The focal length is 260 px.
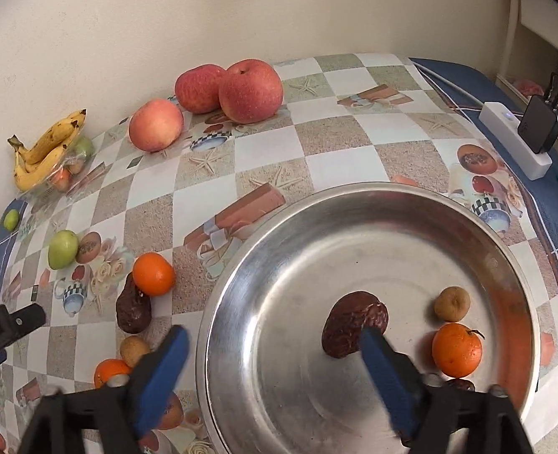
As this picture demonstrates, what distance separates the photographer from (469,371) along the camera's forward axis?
0.344ft

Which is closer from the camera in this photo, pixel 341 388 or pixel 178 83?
pixel 341 388

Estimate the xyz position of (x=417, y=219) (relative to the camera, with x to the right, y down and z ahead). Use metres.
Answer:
(0.105, -0.009, 0.176)

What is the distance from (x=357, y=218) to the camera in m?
0.187

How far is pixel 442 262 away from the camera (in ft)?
0.553

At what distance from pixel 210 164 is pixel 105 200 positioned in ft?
0.517

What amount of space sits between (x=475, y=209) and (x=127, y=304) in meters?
0.311

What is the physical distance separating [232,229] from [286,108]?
0.183m

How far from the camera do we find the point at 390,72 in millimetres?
313

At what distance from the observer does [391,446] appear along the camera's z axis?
0.365 ft

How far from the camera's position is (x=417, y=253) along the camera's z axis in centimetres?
17.7

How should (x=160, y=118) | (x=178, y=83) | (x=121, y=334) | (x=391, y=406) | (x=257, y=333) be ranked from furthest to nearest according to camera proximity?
(x=178, y=83) → (x=160, y=118) → (x=121, y=334) → (x=257, y=333) → (x=391, y=406)

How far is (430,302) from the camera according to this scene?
158 mm

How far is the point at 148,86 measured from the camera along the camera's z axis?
367 mm

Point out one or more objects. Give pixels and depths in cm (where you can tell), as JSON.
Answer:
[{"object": "dark dried fruit", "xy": [351, 321], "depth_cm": 13.6}, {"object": "small brown fruit", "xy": [451, 304], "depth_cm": 13.9}, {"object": "metal bowl", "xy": [495, 245]}]

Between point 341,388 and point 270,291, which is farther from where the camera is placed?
point 270,291

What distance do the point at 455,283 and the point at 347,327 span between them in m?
0.100

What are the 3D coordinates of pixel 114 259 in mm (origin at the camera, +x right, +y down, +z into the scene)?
(-175, 29, 231)
